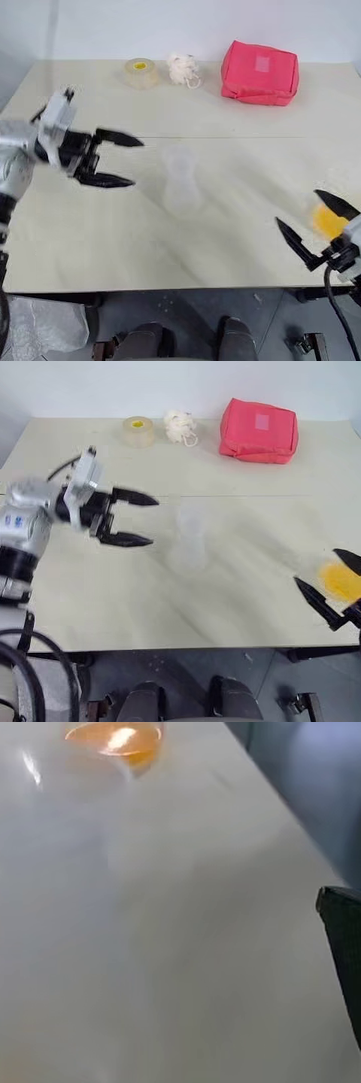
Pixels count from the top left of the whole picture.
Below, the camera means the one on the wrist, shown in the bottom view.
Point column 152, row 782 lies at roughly 0.422 m from the camera.
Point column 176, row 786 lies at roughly 0.420 m from the camera.
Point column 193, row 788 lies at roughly 0.419 m from the camera.
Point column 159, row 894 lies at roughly 0.320 m from the camera.
